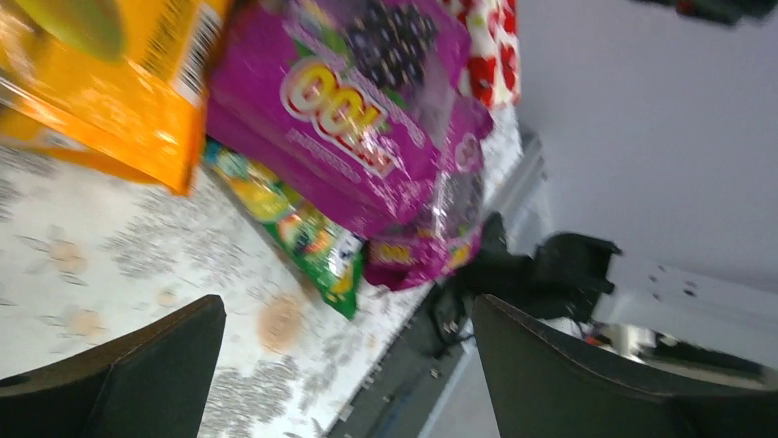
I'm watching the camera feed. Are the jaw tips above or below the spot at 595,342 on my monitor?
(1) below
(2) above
(2)
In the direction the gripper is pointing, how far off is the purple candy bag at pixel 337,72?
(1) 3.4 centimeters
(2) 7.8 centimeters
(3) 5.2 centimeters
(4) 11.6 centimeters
(4)
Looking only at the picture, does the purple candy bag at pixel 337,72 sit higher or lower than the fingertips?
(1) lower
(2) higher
(2)
